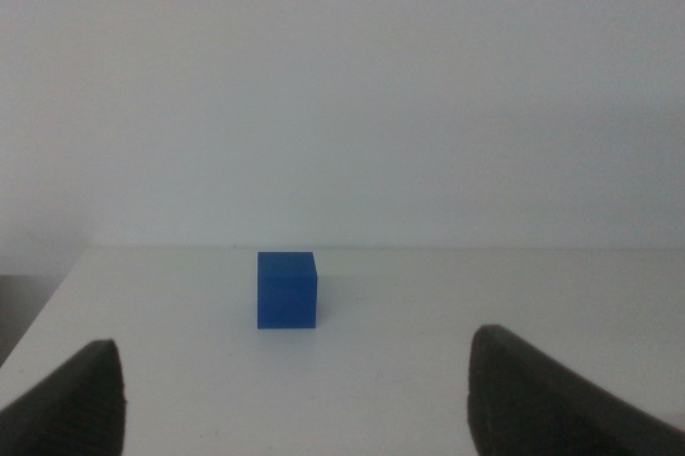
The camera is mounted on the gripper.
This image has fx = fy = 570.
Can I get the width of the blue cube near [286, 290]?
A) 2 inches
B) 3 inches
A
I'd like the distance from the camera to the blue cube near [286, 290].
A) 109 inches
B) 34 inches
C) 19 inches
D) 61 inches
C
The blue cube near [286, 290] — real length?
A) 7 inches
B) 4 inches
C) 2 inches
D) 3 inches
D
